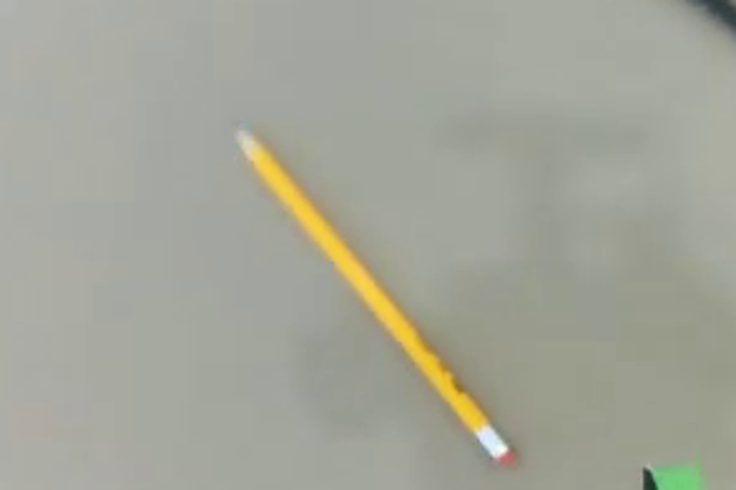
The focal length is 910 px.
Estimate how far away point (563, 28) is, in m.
0.361
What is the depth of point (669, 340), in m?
0.358
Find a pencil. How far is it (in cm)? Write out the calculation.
Pixel: (265, 164)
Opposite edges: (238, 130), (512, 465)
Apparent size = sqrt((512 - 238)^2 + (465 - 130)^2) = 433 px
Actual size ≈ 18.7 cm
Distance = focal length * actual size / apparent size = 910 * 18.7 / 433 = 39.3 cm
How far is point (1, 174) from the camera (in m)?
0.434
